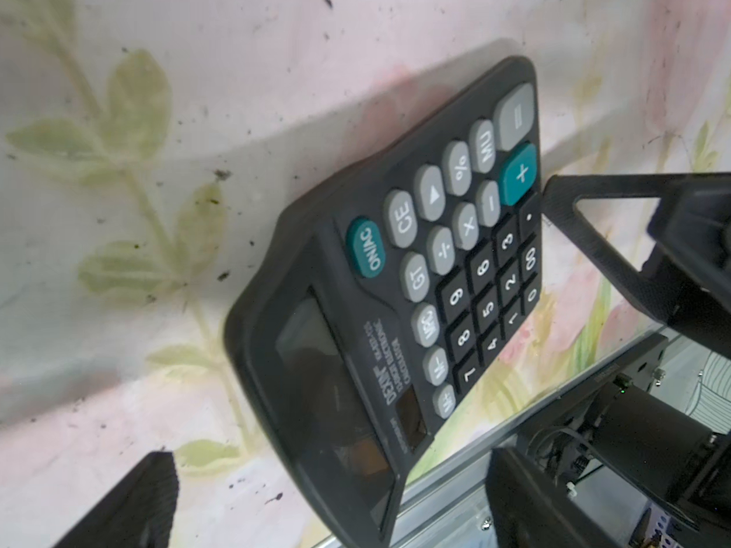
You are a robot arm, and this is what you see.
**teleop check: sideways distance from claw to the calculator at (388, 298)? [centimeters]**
Right: 1.7 cm.

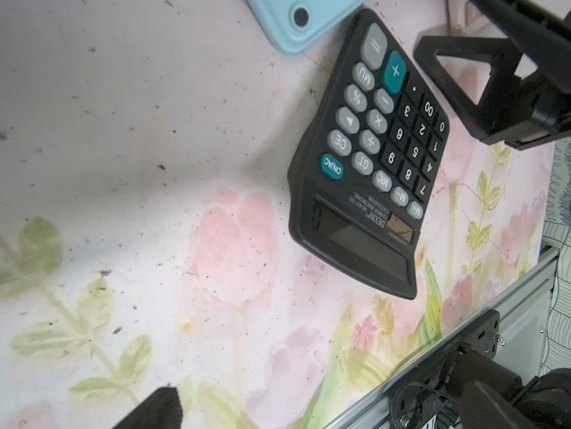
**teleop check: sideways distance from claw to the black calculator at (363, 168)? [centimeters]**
Right: 2.5 cm.

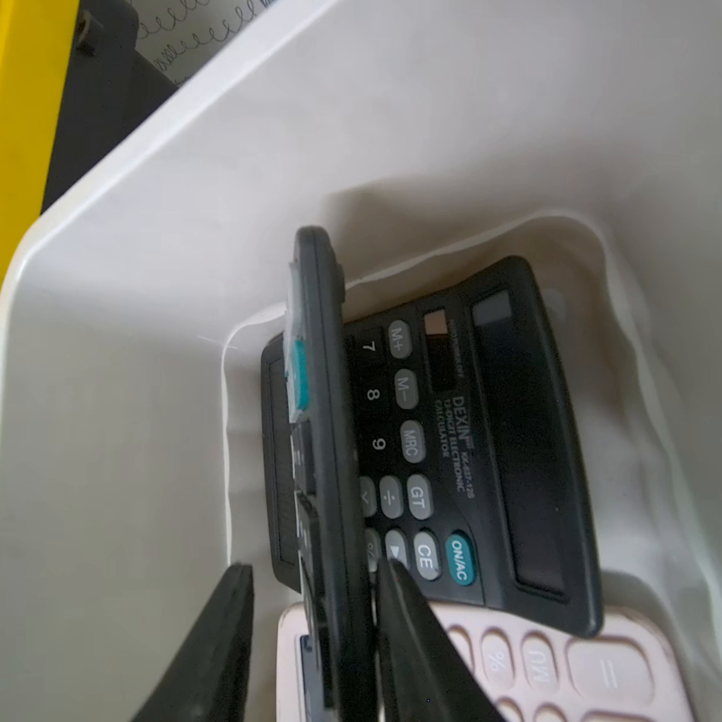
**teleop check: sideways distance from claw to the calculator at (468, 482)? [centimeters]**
Right: 6.1 cm.

